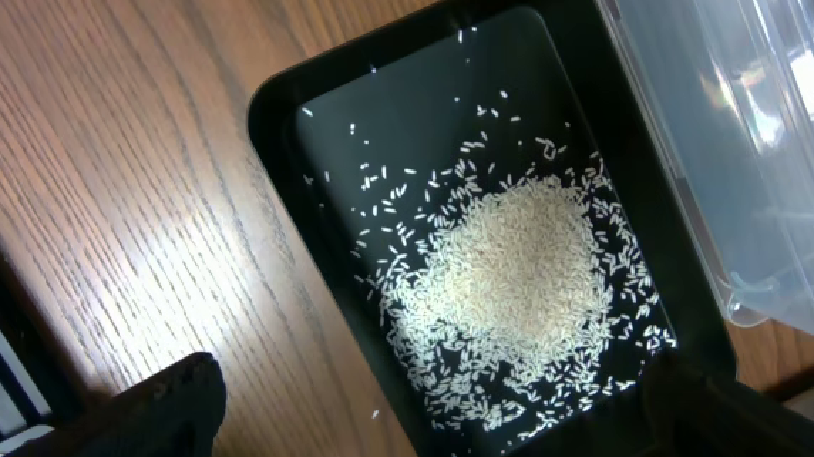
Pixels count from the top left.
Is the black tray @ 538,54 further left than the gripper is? Nope
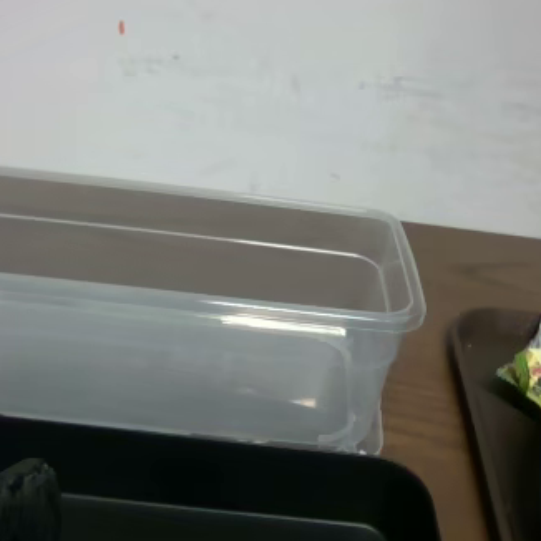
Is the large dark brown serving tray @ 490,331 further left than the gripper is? Nope
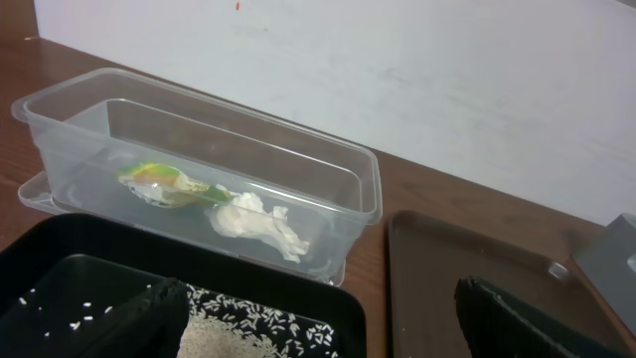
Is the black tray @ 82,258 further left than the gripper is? Yep
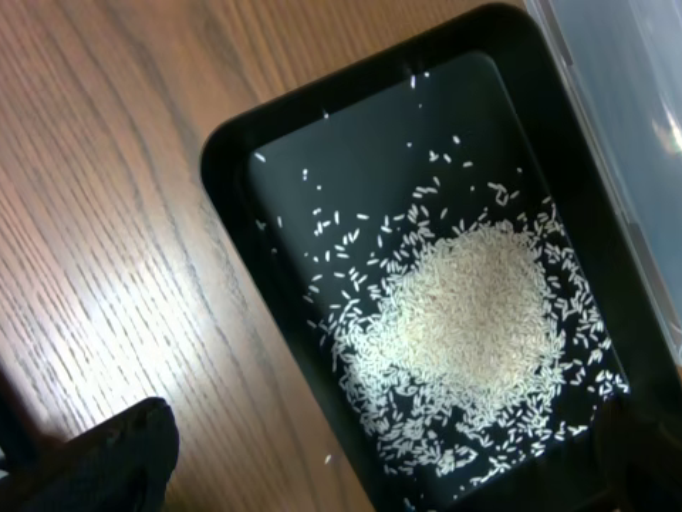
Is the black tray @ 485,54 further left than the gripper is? Nope
